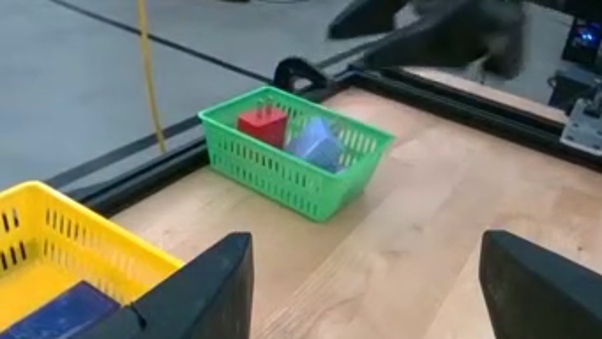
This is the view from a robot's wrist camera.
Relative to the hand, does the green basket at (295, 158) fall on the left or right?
left
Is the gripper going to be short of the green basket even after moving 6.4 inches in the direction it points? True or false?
True
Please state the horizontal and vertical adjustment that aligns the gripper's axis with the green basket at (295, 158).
Left by 1.0 inches and down by 4.5 inches
